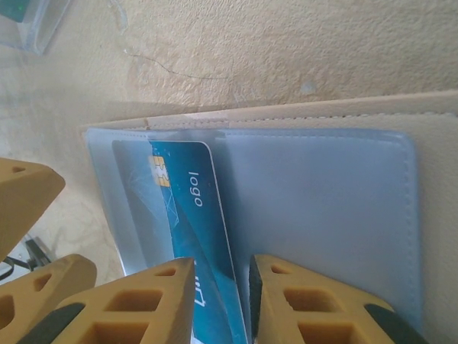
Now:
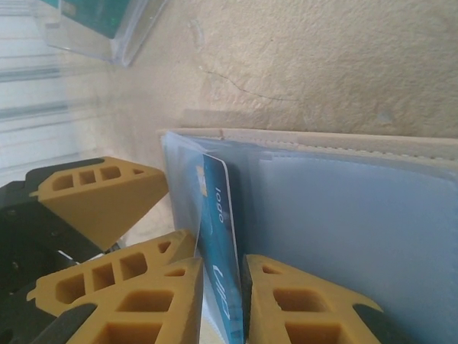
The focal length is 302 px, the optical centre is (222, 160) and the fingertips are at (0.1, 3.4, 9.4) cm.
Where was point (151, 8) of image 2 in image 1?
out of view
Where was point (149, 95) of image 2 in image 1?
[69, 85]
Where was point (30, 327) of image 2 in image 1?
out of view
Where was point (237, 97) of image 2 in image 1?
[166, 80]
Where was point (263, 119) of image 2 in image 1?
[194, 101]
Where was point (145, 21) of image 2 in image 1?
[59, 0]
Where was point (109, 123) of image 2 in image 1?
[25, 121]
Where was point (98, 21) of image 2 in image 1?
[0, 0]
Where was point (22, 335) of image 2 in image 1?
out of view
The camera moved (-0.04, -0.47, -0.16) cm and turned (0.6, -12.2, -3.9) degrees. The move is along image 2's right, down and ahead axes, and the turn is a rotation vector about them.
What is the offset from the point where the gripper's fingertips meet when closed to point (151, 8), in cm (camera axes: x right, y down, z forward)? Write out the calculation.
In image 1: out of view, so can't triangulate
Depth by eye ≈ 14.7 cm
Right of the camera = (x - centre x) * depth / focal length = (151 - 222) * 14.7 / 302 = -3.5 cm
Down from the camera = (y - centre y) * depth / focal length = (8 - 160) * 14.7 / 302 = -7.4 cm
Offset = (right, down, depth) - fingertips = (-3.5, -7.4, 14.7) - (0.1, 3.4, 9.4) = (-3.6, -10.8, 5.3) cm
Between the fingers? no
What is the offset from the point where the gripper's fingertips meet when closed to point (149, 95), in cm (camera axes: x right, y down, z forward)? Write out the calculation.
In image 1: (69, 85)
Lens distortion: small
With the camera's turn undone = (69, 85) rotated by (-0.6, 12.2, 3.9) degrees = (148, 87)
Shift in y = 87 - 95 = -8 px, too small to triangulate
Depth by eye ≈ 18.4 cm
Right of the camera = (x - centre x) * depth / focal length = (149 - 222) * 18.4 / 302 = -4.4 cm
Down from the camera = (y - centre y) * depth / focal length = (95 - 160) * 18.4 / 302 = -4.0 cm
Offset = (right, down, depth) - fingertips = (-4.4, -4.0, 18.4) - (0.1, 3.4, 9.4) = (-4.5, -7.4, 9.0) cm
Between the fingers? no
